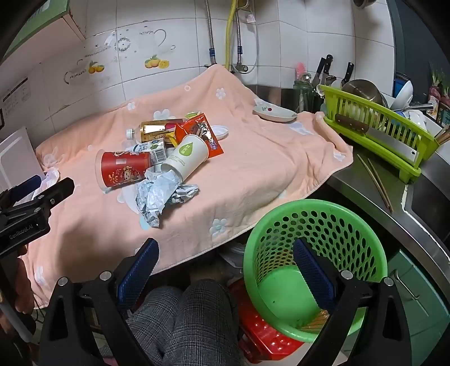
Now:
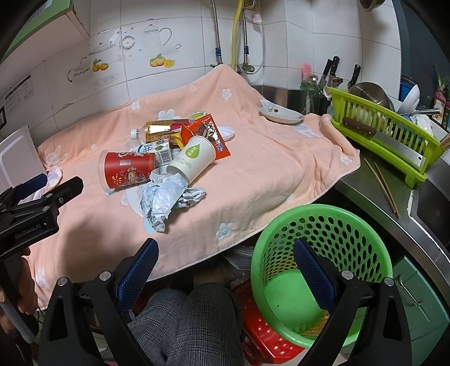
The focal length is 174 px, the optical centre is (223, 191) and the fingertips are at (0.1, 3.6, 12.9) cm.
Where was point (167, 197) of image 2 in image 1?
[160, 193]
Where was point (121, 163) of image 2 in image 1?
[117, 162]
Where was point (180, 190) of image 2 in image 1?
[174, 186]
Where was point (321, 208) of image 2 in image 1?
[313, 203]
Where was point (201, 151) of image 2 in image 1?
[194, 149]
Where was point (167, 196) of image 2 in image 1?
[161, 192]
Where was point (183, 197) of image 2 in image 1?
[177, 193]
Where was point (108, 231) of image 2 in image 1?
[105, 229]
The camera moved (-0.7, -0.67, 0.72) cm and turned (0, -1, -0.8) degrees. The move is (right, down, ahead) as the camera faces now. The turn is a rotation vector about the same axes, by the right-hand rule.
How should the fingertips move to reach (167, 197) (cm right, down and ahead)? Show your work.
Match in image 1: (160, 193)
Lens distortion: small
Corrected for the turn = (160, 193) rotated by (0, 1, 0.8) degrees = (163, 192)
Parallax in y = 192 − 197 = -5 px, too small to triangulate
Estimated depth ≈ 22.7 cm
Right of the camera ≈ -7.7 cm
Down from the camera ≈ 0.9 cm
From the fingertips = (right, down, depth) − fingertips = (-7.7, 0.9, 22.7) − (0.1, 3.6, 12.9) = (-7.8, -2.7, 9.8) cm
Between the fingers? no
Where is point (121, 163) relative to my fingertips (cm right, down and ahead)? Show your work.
Match in image 1: (117, 162)
Lens distortion: too large to triangulate
Estimated depth ≈ 28.7 cm
Right of the camera ≈ -19.6 cm
Down from the camera ≈ -5.3 cm
From the fingertips = (right, down, depth) − fingertips = (-19.6, -5.3, 28.7) − (0.1, 3.6, 12.9) = (-19.7, -8.9, 15.8) cm
Between the fingers? no
